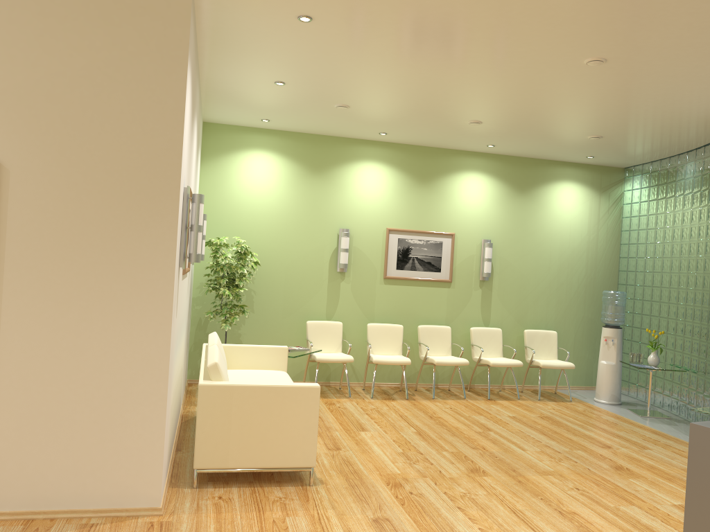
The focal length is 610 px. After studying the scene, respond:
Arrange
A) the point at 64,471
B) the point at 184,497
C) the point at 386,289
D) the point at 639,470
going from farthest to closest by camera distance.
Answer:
1. the point at 386,289
2. the point at 639,470
3. the point at 184,497
4. the point at 64,471

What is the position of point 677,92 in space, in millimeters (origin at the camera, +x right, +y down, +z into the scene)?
(2864, -1541, 5456)

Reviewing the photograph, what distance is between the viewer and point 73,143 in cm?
371

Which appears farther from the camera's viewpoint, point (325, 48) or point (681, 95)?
point (681, 95)

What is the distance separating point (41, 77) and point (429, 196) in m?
5.69

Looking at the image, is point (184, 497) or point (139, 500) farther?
point (184, 497)

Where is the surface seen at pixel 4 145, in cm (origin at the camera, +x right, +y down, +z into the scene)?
(-207, -71, 363)

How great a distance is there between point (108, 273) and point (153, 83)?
3.97ft

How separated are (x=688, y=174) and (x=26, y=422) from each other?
772 centimetres

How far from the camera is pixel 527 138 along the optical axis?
7680 mm

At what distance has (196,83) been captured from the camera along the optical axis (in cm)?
527

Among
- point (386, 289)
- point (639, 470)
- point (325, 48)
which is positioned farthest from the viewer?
point (386, 289)

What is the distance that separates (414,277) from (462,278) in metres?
0.70

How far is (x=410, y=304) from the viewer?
851 centimetres

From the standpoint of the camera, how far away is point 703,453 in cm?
249

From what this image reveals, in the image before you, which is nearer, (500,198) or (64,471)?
(64,471)

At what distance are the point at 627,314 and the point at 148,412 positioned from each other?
24.1ft

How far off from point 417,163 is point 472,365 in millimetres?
2949

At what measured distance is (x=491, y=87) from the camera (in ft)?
18.6

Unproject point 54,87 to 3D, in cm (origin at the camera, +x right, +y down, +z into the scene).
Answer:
(-180, -107, 368)

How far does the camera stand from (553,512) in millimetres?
4303

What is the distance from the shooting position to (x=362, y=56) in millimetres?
5027

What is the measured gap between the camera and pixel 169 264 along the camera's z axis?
12.6 feet
